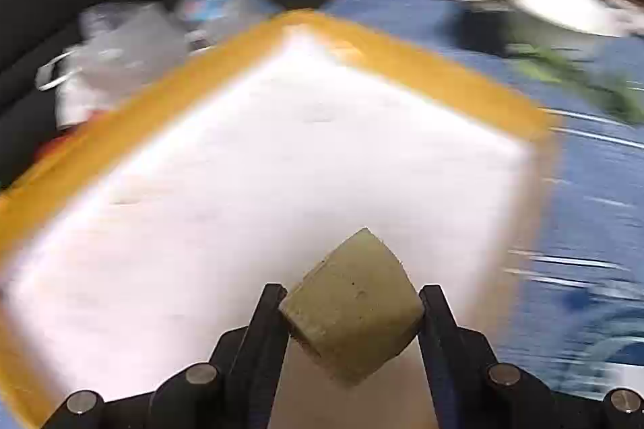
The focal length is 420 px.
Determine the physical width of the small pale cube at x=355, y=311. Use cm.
The small pale cube at x=355, y=311: about 3.2 cm.
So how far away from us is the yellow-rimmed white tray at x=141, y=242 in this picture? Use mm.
It's 213 mm away.
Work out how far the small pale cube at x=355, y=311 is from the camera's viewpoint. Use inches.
The small pale cube at x=355, y=311 sits about 4.0 in away.
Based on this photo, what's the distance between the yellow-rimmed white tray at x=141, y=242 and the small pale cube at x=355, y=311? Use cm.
That's roughly 16.4 cm.
